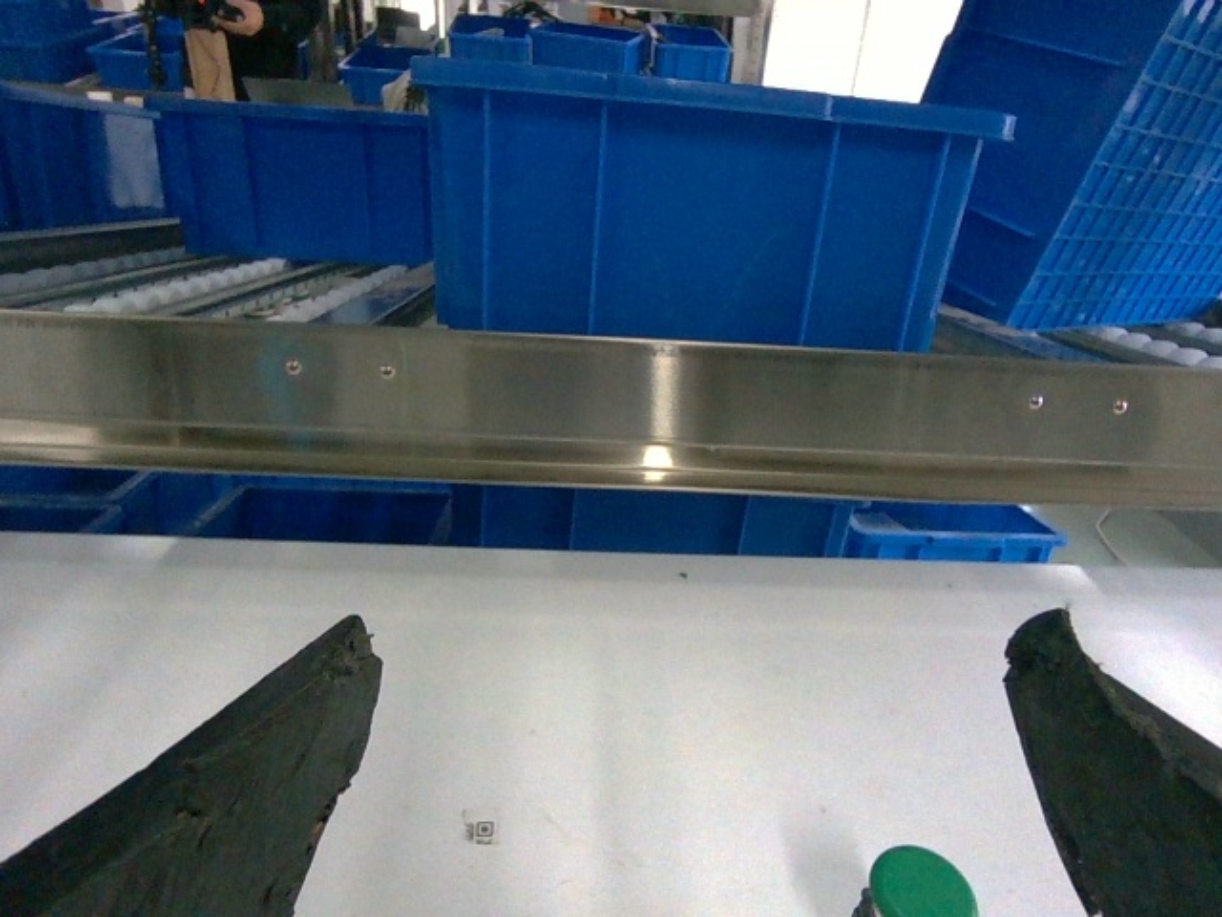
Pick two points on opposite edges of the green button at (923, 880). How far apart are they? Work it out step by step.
Actual size: about 3.5 cm
Edge pixels: (869, 880), (965, 880)
Size in pixels = 965 - 869 = 96 px
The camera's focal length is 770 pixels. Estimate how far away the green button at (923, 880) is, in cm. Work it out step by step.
Depth = focal length * actual size / size in pixels = 770 * 3.5 / 96 = 28.1 cm
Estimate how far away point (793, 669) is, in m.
0.48
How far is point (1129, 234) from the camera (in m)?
0.73
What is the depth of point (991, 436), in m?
0.50
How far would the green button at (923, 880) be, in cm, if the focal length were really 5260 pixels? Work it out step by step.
Depth = focal length * actual size / size in pixels = 5260 * 3.5 / 96 = 191.8 cm
